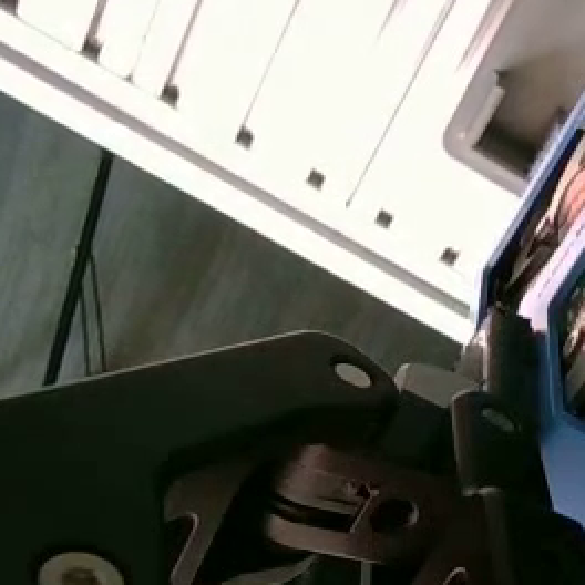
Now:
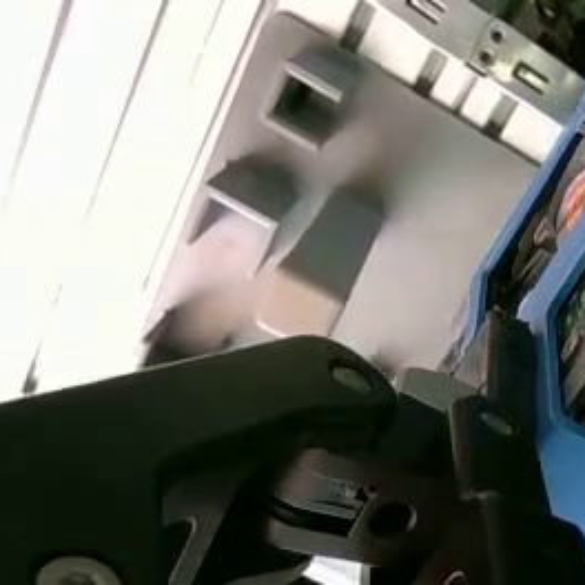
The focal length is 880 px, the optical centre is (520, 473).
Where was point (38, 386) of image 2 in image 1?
[327, 174]
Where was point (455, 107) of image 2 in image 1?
out of view
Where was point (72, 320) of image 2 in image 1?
[381, 87]
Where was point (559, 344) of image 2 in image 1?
moved
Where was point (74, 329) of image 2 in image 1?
[381, 98]
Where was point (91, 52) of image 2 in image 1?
out of view
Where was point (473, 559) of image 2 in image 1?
on the gripper
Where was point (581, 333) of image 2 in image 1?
moved
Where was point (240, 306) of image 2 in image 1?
out of view
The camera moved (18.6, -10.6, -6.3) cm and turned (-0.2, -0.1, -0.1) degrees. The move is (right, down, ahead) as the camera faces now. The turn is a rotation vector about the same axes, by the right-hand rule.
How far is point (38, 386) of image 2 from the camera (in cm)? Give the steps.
Same point in image 1: (327, 174)
Lens distortion: small
Without the rotation = (327, 174) rotated by (0.2, 0.1, 0.1) degrees = (329, 170)
Shift in x = 329 − 38 = 291 px
Pixels from centre = 329 − 520 = -191 px
Depth = (focal length × move right − pixels from centre × move ahead) / shift = (880 × 18.6 − (-191) × (-6.3)) / 291 = (16368 − 1203.3) / 291 = 15164.7 / 291 = 52.1 cm
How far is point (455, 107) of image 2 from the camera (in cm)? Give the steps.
Same point in image 1: out of view, so can't triangulate
Depth by eye ≈ 43.5 cm
